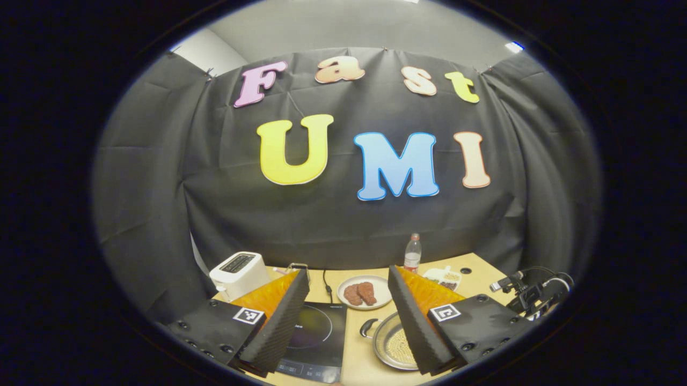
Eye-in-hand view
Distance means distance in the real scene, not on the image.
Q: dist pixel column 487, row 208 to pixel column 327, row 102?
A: ~101.1 centimeters.
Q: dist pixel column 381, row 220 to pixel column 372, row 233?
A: ~7.8 centimeters.
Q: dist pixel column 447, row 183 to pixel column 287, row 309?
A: ~79.7 centimeters.
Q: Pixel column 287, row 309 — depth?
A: ~8.2 centimeters.
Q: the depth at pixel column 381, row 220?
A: ~71.7 centimeters.
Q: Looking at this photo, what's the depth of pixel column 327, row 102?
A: ~68.9 centimeters.
